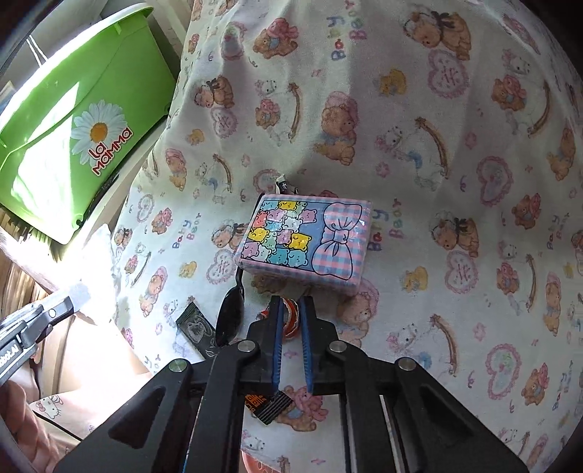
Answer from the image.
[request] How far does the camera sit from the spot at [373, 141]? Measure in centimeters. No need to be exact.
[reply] 12 centimeters
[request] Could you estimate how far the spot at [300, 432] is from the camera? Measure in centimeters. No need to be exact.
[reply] 9 centimeters
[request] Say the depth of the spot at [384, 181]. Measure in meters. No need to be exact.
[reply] 0.13 meters
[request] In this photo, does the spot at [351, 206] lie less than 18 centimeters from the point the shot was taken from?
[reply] yes
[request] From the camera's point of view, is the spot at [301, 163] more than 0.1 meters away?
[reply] yes
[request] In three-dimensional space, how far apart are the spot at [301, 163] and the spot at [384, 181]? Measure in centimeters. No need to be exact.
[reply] 6 centimeters
